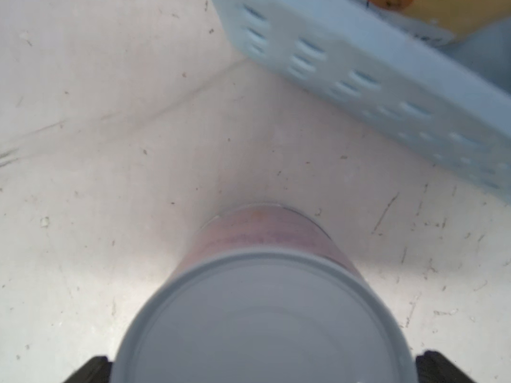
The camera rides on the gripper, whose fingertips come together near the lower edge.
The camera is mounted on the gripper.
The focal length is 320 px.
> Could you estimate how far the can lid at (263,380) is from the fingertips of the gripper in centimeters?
1.8 centimeters
